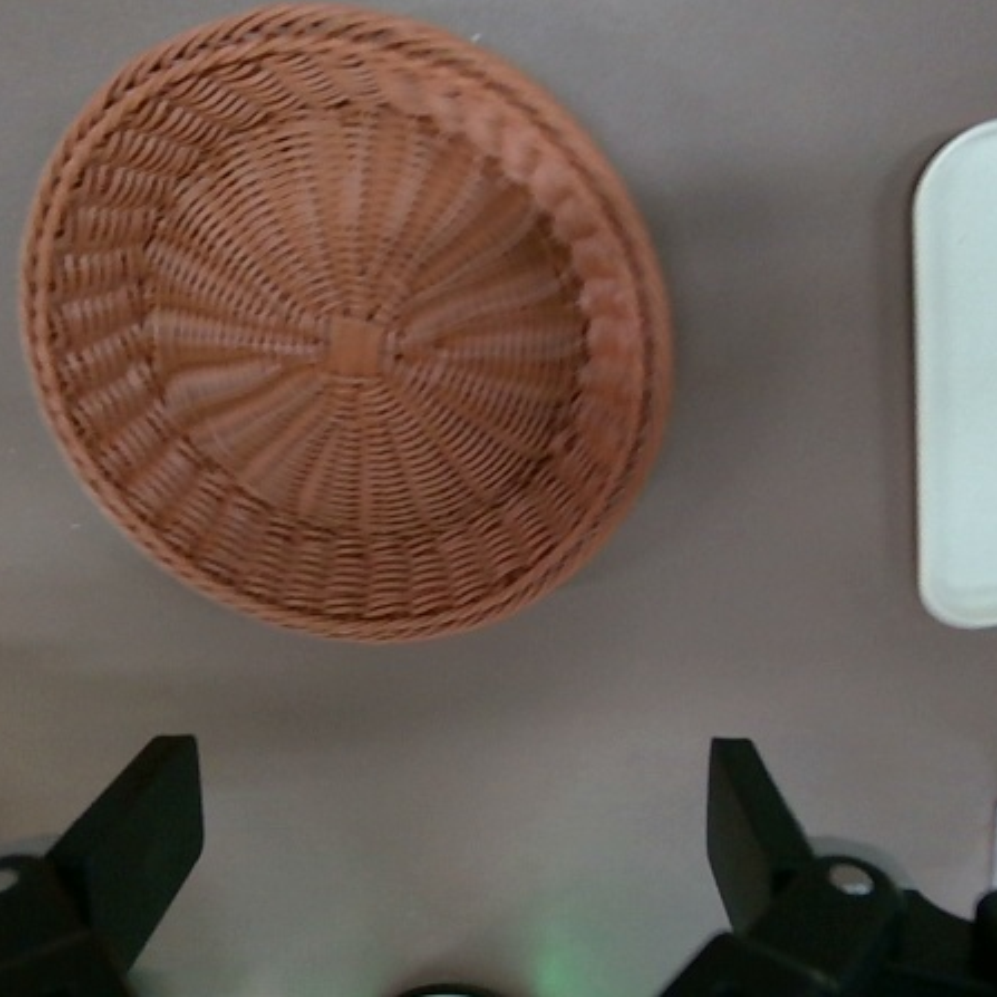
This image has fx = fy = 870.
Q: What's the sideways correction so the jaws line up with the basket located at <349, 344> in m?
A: left 0.074 m
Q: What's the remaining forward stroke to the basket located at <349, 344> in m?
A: about 0.281 m
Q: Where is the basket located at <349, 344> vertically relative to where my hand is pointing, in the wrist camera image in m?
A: up 0.071 m
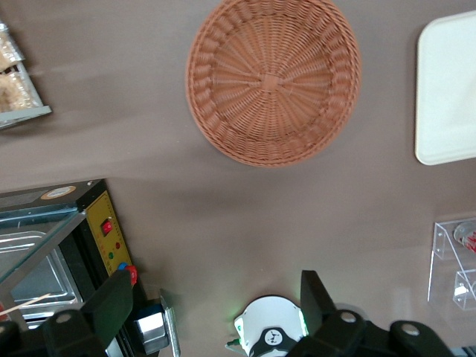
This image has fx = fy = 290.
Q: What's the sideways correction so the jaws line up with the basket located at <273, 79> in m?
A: right 0.075 m
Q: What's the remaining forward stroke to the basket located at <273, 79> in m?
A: about 0.394 m
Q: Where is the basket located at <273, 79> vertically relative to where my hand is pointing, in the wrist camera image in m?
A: up 0.176 m
